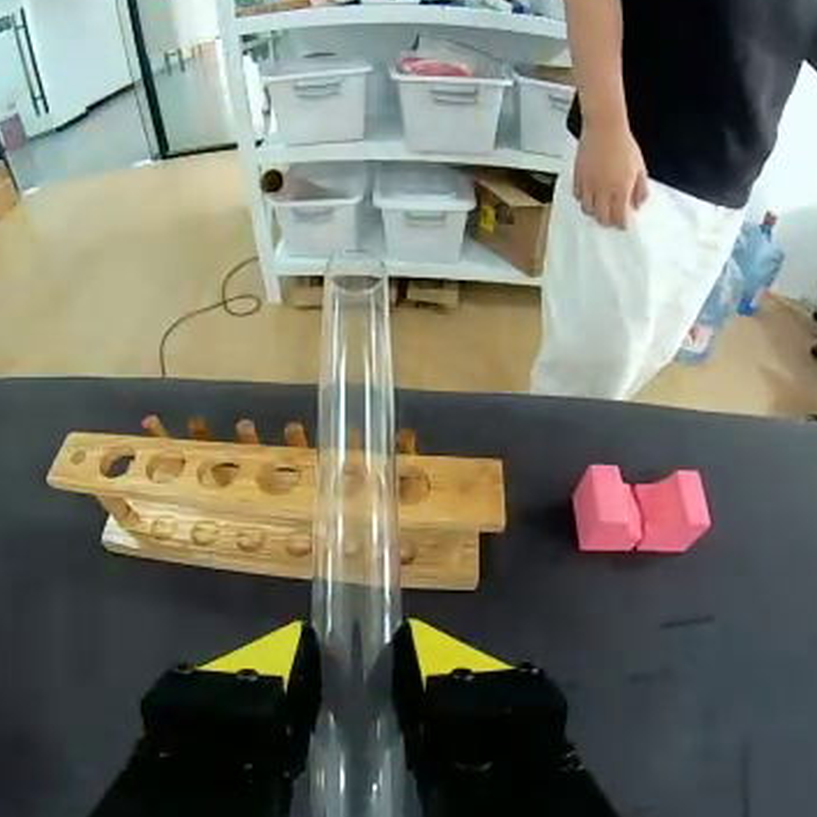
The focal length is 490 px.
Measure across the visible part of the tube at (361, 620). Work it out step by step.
True span ~ 1.9 cm
Opposite edges: (313, 620), (399, 620)
Span in pixels = 399 - 313 = 86 px
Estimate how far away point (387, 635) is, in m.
0.104
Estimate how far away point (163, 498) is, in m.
0.223
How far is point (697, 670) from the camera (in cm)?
23.3
